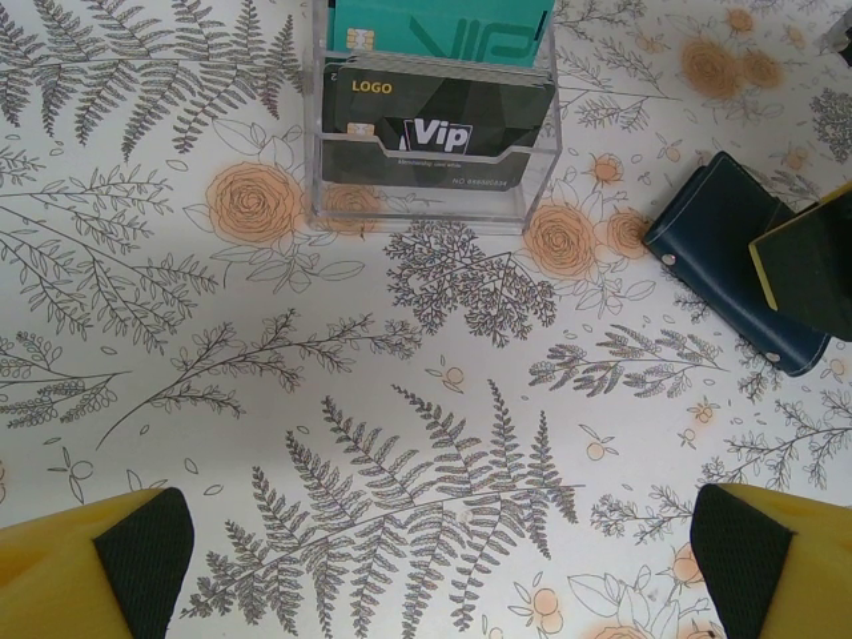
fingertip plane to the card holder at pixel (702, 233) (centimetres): 18.3
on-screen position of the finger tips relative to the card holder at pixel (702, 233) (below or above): below
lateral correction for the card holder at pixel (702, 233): right
